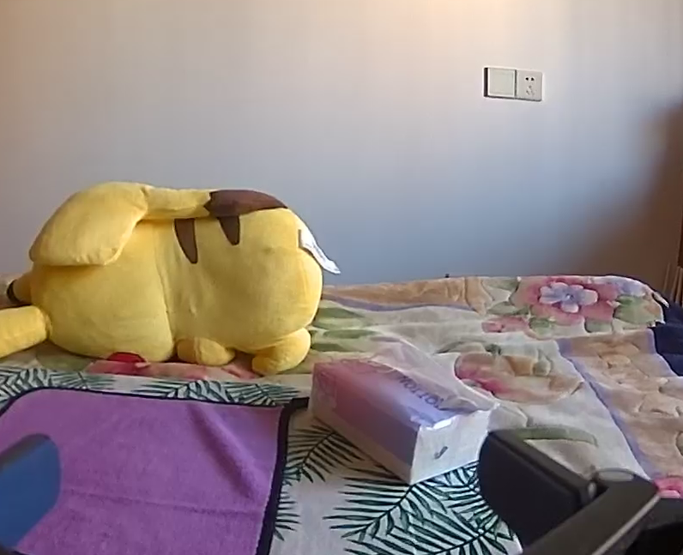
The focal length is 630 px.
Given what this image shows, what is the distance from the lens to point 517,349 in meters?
0.846

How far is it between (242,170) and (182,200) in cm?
99.4

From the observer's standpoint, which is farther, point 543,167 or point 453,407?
point 543,167

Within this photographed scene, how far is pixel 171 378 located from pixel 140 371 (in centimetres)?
5.2

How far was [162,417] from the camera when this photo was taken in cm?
57.2

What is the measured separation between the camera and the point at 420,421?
0.488 m

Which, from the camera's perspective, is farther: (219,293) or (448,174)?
(448,174)

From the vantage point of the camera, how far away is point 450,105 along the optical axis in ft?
5.577

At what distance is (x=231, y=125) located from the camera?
5.621 ft

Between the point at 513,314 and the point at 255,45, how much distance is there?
1095mm

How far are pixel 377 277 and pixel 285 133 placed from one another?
48.0cm

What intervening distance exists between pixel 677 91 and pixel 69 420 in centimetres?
183.0

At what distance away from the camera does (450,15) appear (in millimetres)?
1644

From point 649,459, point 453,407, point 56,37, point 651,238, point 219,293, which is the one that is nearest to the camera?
point 453,407

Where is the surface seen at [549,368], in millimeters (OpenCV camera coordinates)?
(270, 115, 787)

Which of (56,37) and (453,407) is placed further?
(56,37)

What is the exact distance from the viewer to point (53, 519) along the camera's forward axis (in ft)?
1.295

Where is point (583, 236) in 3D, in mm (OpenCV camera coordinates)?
(713, -121, 1774)

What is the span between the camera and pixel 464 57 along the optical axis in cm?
166.9

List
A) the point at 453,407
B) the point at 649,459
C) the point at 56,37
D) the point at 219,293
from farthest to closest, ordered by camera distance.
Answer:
the point at 56,37
the point at 219,293
the point at 649,459
the point at 453,407

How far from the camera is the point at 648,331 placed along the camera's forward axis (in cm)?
89.0

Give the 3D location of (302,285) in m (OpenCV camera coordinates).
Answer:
(-0.046, 0.009, 0.762)

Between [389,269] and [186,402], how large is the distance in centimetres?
124.6
